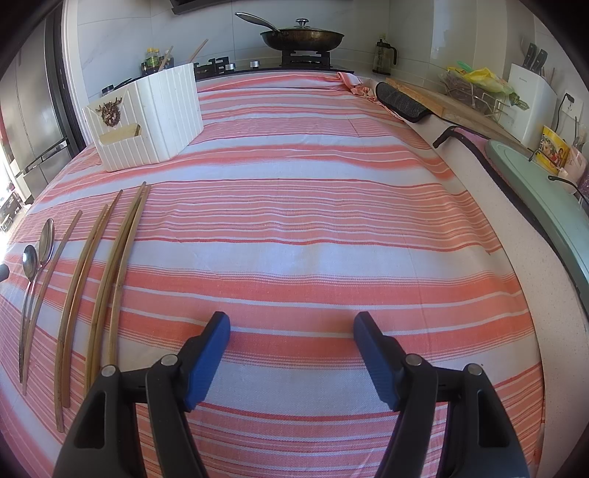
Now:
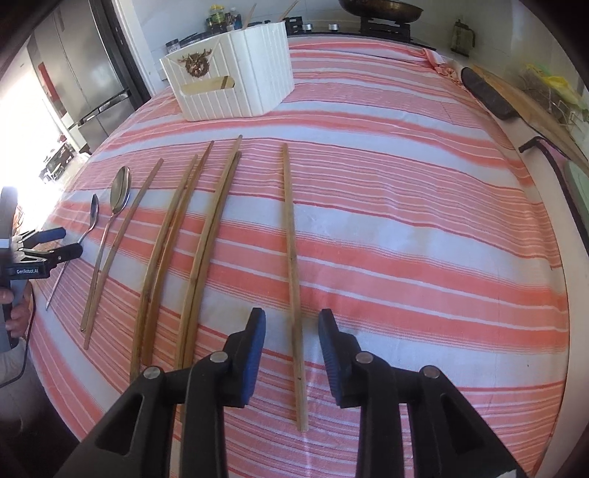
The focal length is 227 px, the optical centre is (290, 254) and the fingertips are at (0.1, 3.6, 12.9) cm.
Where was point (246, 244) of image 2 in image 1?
[136, 286]
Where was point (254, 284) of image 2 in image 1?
[142, 325]
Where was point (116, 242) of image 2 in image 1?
[41, 293]
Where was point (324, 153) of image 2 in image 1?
[215, 189]
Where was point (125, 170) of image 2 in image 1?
[50, 223]
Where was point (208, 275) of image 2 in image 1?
[106, 319]
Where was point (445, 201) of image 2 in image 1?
[343, 213]
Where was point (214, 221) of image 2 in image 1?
[112, 267]
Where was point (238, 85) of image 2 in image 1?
[144, 132]
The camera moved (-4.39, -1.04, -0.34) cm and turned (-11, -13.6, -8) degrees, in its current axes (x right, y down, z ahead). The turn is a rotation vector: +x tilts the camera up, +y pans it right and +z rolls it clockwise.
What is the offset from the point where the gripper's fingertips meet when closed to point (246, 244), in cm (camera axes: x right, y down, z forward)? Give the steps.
In image 1: (136, 286)
Lens distortion: too large to triangulate
Estimated depth ≈ 15.8 cm
Right of the camera = (x − centre x) × depth / focal length = (246 − 290) × 15.8 / 227 = -3.1 cm
Down from the camera = (y − centre y) × depth / focal length = (244 − 254) × 15.8 / 227 = -0.7 cm
Offset = (right, down, depth) − fingertips = (-3.1, -0.7, 15.8) − (0.1, 3.6, 12.9) = (-3.2, -4.3, 2.9) cm
Between the fingers? no
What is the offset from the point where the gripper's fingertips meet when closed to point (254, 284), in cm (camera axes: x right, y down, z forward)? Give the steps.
In image 1: (142, 325)
Lens distortion: too large to triangulate
Estimated depth ≈ 14.2 cm
Right of the camera = (x − centre x) × depth / focal length = (254 − 290) × 14.2 / 227 = -2.3 cm
Down from the camera = (y − centre y) × depth / focal length = (284 − 254) × 14.2 / 227 = 1.9 cm
Offset = (right, down, depth) − fingertips = (-2.3, 1.9, 14.2) − (0.1, 3.6, 12.9) = (-2.4, -1.7, 1.3) cm
Between the fingers? no
